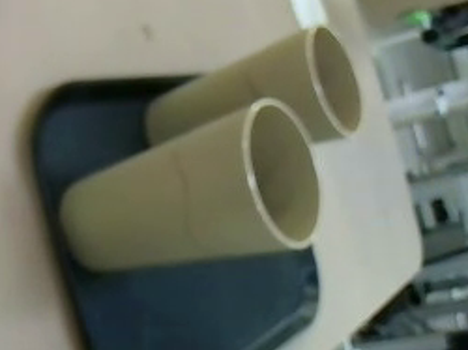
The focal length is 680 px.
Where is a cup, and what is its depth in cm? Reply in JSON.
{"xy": [231, 189], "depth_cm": 35.3}
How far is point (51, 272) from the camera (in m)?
0.437
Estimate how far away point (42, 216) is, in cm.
44.0
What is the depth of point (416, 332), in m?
2.518
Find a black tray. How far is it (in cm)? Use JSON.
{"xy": [173, 332], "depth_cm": 52.0}
